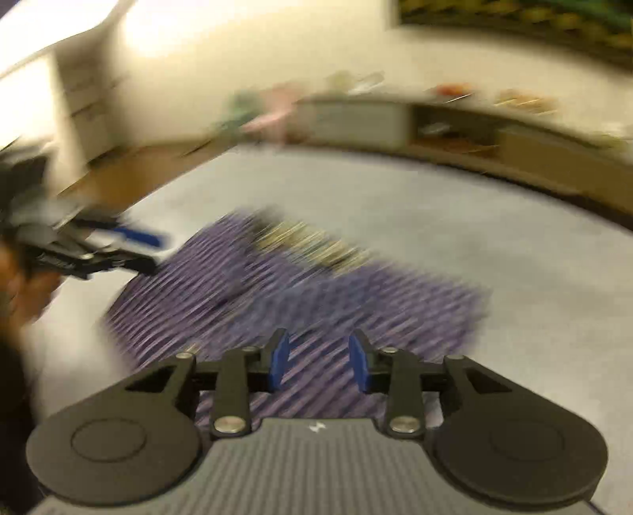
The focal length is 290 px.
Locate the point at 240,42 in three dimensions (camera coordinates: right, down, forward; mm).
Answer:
(-665, -1938, 1820)

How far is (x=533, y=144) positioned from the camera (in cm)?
97.5

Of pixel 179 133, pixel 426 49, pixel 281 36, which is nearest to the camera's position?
pixel 426 49

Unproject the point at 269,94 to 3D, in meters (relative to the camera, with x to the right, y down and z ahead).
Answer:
(-0.413, -1.445, 2.020)

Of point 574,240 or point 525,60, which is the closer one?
point 574,240

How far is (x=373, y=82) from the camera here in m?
1.503

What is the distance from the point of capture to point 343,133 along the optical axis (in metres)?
1.565

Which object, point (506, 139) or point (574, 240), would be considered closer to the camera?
point (574, 240)

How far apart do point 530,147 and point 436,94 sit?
1.927ft

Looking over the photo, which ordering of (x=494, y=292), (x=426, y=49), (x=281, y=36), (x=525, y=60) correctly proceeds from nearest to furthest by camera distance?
1. (x=494, y=292)
2. (x=525, y=60)
3. (x=426, y=49)
4. (x=281, y=36)

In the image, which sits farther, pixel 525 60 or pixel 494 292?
pixel 525 60

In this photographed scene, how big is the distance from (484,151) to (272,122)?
1462mm

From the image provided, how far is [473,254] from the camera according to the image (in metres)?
0.275

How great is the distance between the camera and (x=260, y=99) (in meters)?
2.128

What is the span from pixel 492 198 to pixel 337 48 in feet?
5.959

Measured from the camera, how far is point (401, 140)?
4.552ft

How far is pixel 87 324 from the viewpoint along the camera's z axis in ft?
0.900

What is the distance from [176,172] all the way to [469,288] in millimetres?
2557

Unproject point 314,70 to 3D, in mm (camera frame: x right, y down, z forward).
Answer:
(-47, -1446, 1723)

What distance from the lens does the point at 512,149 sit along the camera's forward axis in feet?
3.468

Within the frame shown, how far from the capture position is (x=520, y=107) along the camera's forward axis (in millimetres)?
1105

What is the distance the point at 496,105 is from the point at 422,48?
554 mm

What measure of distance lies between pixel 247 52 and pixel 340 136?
50.56 inches
